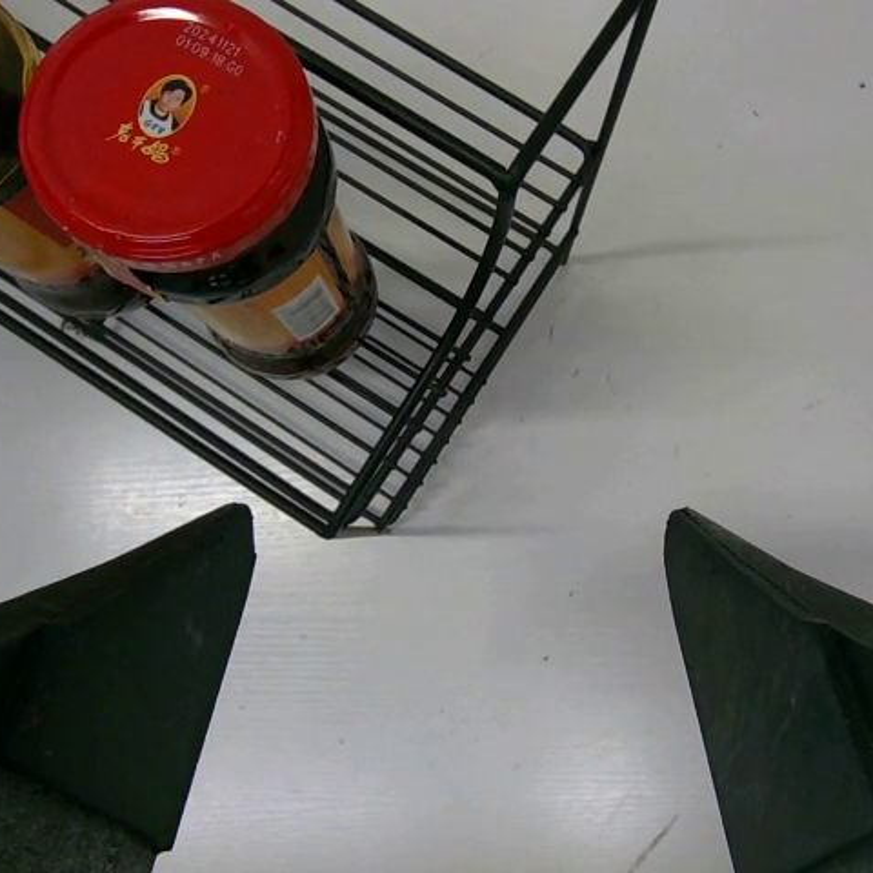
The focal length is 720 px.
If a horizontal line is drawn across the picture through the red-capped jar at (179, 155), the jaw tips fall below it.
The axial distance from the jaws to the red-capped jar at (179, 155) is 66 millimeters.
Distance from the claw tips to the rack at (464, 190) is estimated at 341 millimeters.
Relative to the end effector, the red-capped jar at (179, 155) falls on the left.
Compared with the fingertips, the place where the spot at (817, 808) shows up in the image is lower.
